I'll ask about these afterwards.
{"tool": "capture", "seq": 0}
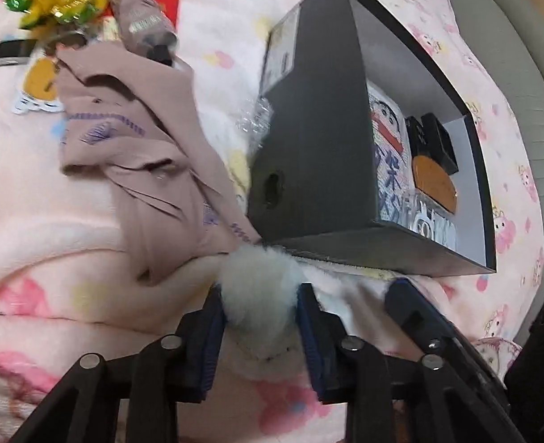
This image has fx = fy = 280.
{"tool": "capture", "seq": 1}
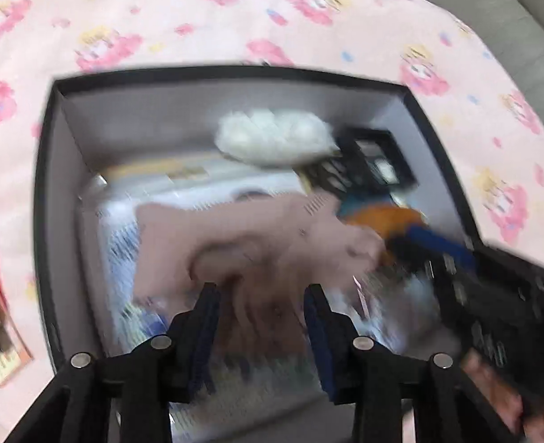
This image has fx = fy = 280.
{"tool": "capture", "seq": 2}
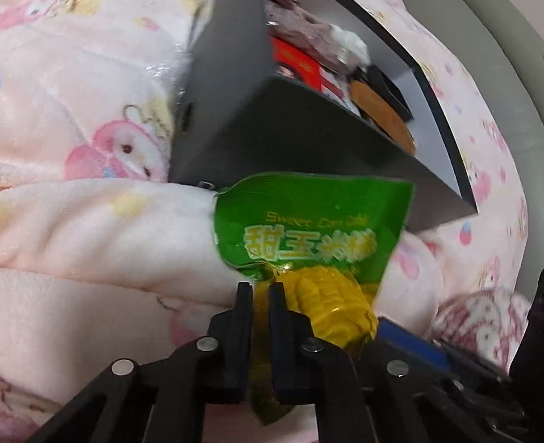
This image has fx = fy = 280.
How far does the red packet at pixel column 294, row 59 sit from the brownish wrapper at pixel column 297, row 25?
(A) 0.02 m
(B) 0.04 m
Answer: B
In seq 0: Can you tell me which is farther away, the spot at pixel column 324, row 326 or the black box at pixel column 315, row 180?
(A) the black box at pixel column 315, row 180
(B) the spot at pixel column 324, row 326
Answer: A
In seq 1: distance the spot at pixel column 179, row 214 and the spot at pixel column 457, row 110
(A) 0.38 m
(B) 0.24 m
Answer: A
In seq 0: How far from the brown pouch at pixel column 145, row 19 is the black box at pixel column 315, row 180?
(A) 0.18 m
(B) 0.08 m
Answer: A
